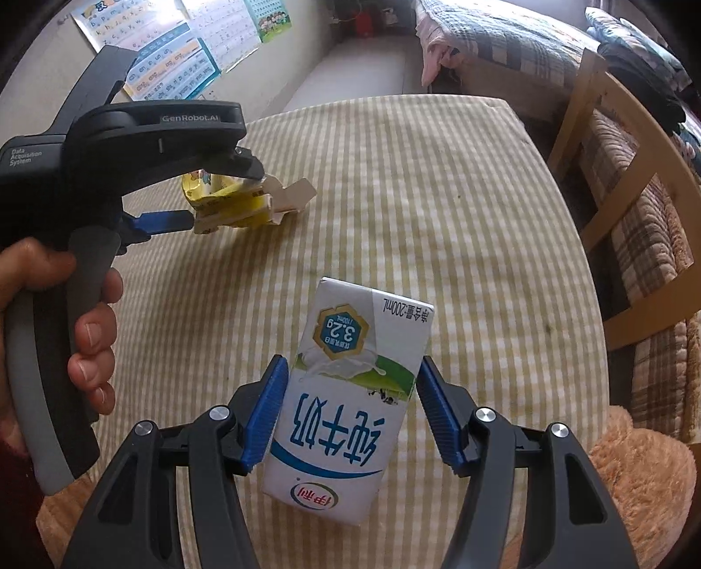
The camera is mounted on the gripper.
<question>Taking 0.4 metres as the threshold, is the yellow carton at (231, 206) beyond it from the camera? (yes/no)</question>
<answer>No</answer>
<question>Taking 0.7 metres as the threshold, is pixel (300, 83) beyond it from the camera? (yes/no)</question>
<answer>Yes</answer>
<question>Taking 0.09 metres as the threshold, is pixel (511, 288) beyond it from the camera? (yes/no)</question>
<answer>Yes</answer>
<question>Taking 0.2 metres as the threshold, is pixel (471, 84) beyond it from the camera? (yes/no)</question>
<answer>Yes</answer>
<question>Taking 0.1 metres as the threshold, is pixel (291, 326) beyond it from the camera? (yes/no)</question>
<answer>Yes</answer>
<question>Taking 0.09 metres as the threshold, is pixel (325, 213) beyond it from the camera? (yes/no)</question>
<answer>Yes</answer>
